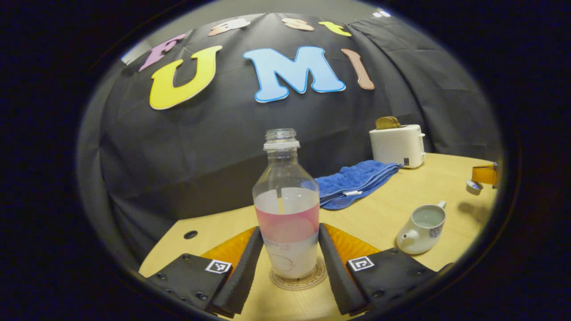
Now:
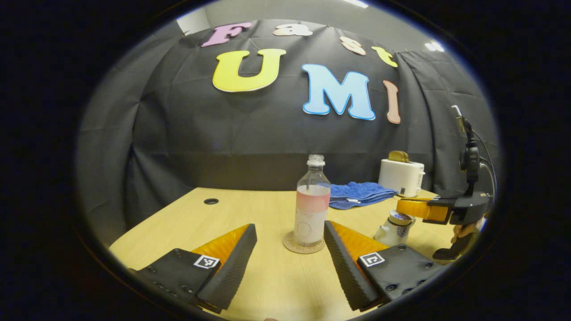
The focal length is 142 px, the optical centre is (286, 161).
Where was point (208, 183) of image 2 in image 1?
[185, 213]
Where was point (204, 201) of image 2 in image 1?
[184, 236]
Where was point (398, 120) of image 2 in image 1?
[371, 85]
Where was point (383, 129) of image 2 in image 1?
[359, 97]
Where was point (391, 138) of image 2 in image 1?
[370, 106]
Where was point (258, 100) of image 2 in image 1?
[201, 107]
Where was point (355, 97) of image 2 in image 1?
[315, 71]
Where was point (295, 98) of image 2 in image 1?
[243, 91]
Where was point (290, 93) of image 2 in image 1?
[237, 87]
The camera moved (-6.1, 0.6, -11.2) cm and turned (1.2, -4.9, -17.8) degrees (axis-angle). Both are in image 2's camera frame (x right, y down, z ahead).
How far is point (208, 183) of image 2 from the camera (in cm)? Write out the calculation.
In image 1: (185, 213)
Lens distortion: too large to triangulate
Depth by eye ≈ 55.3 cm
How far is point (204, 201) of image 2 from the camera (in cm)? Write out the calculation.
In image 1: (184, 236)
Lens distortion: too large to triangulate
Depth by eye ≈ 44.4 cm
